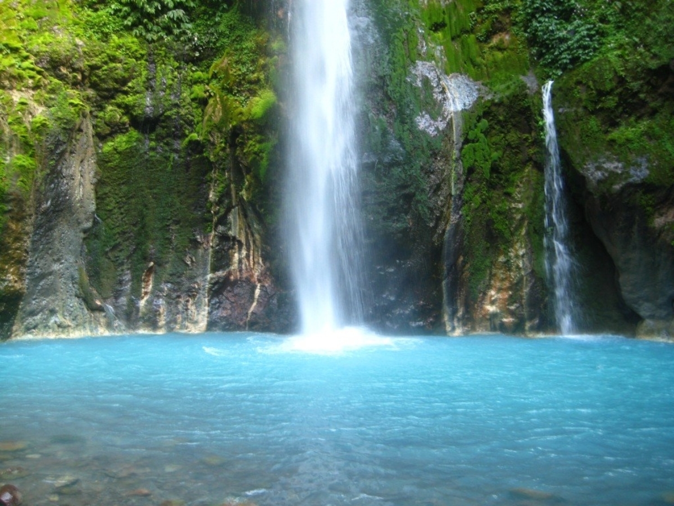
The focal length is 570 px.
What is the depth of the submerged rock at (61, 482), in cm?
365.4
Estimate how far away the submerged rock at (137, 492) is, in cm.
353.1
